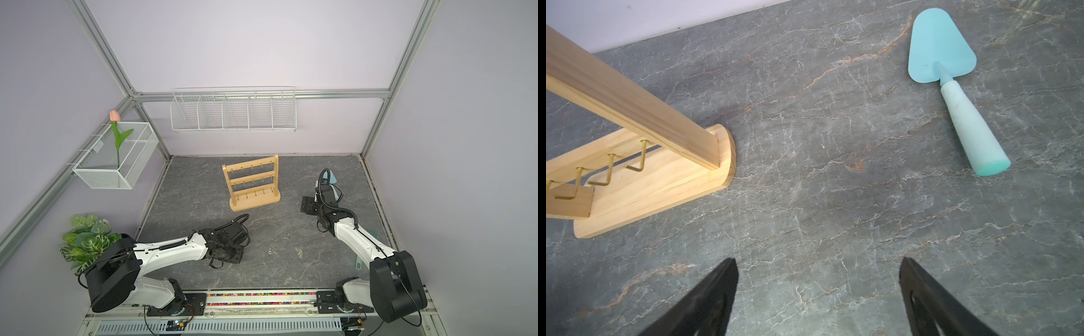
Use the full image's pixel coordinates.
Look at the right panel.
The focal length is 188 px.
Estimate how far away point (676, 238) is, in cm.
23.9
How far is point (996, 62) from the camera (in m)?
0.222
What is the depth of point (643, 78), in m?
0.363
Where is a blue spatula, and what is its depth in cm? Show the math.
Position in the image: (953, 87)
Endpoints: (913, 22), (1010, 166)
Apparent size = sqrt((1010 - 913)^2 + (166 - 22)^2) = 174 px
Actual size: about 19.2 cm
Distance = focal length * actual size / apparent size = 188 * 19.2 / 174 = 20.7 cm
